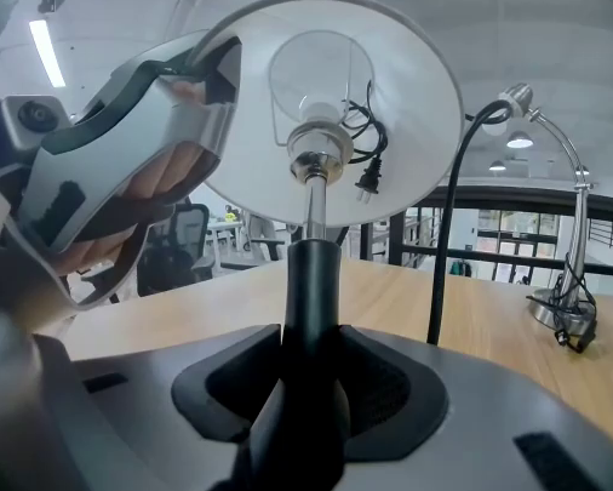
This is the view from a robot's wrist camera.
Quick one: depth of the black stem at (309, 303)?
Around 0.097 m.
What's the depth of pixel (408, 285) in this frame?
Roughly 0.419 m.
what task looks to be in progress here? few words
Handling a desk lamp
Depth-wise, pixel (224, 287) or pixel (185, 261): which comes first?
The closer one is pixel (224, 287).
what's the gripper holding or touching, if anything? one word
Lamp
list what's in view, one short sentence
There are two lamps with cords, a wooden table, a hand in a grey and white device, office chairs, a dark railing and ceiling lights.
